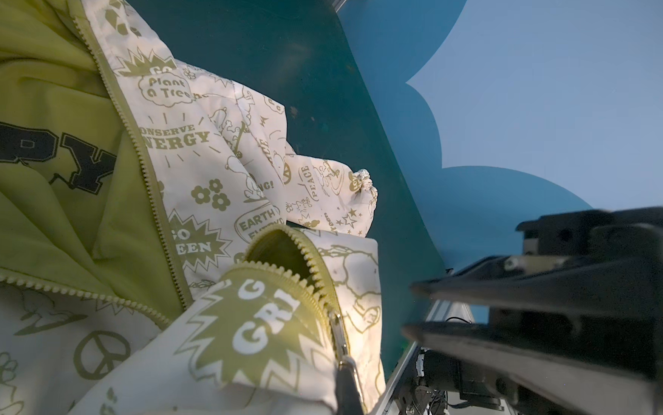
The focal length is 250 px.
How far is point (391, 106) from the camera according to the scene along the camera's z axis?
23.89 inches

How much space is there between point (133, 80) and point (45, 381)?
214 millimetres

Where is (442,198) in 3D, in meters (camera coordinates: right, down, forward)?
(0.262, -0.015, 0.600)

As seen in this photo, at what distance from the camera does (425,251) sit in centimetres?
58.3

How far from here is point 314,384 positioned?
7.1 cm

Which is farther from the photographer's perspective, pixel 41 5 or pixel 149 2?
pixel 149 2

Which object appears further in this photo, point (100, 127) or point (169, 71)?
point (169, 71)

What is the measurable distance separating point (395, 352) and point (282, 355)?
0.40 m

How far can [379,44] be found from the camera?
585 millimetres

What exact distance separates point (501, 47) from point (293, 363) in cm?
58.7

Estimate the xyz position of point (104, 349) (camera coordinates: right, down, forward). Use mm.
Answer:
(-147, 86, 159)

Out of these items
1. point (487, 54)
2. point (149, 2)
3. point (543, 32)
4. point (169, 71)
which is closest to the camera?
point (169, 71)

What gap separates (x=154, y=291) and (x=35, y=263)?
0.242 ft

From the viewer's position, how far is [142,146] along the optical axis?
21.9cm

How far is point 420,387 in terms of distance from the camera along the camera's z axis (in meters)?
0.39

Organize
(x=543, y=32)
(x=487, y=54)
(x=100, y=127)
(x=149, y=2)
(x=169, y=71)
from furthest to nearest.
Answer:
(x=487, y=54) > (x=543, y=32) > (x=149, y=2) > (x=169, y=71) > (x=100, y=127)

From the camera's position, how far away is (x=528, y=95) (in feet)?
1.52

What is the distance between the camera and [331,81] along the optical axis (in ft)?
1.70

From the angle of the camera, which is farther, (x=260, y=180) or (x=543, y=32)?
(x=543, y=32)

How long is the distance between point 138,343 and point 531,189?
63.1 cm

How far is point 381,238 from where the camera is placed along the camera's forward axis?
0.47 meters

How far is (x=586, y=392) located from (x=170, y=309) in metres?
0.26

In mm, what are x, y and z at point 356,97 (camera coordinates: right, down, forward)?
(54, -217, 568)
